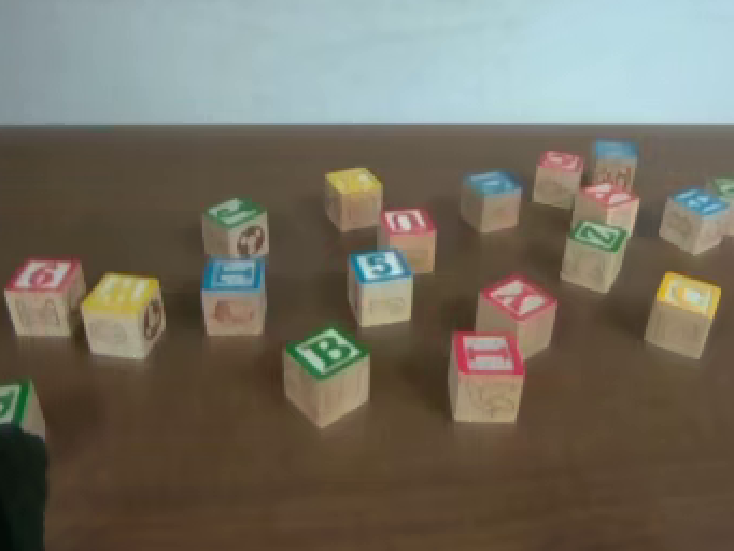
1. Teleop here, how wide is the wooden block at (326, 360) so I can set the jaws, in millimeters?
Roughly 45 millimeters.
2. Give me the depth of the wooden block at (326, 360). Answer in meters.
Maybe 0.319 meters.
